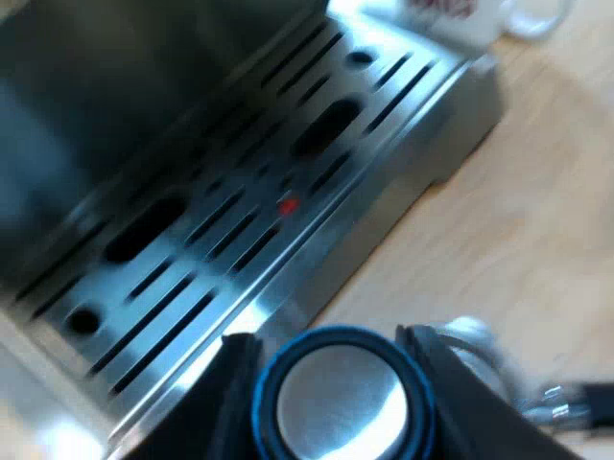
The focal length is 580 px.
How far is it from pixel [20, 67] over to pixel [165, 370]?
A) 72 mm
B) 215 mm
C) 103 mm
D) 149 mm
D
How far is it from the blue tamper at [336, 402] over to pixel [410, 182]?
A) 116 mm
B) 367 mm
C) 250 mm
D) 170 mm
C
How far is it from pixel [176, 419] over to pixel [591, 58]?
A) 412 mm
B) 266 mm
A
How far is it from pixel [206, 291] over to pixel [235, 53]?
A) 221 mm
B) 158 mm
B
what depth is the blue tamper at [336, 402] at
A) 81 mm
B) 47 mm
A
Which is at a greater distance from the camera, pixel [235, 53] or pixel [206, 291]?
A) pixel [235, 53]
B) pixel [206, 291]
A
